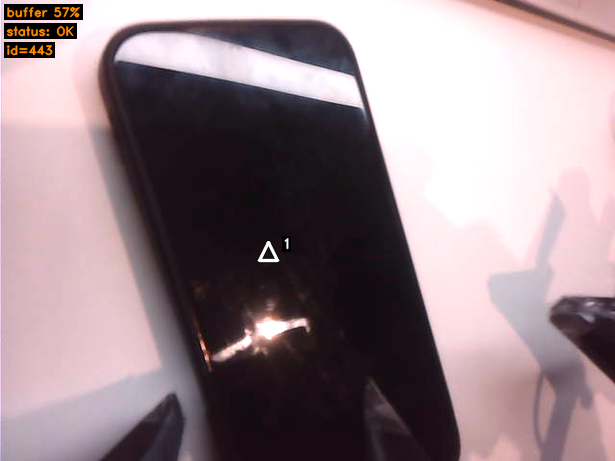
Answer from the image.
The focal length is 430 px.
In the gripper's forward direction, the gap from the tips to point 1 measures 1.4 in.
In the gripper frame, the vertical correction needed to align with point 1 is 0.7 in up.
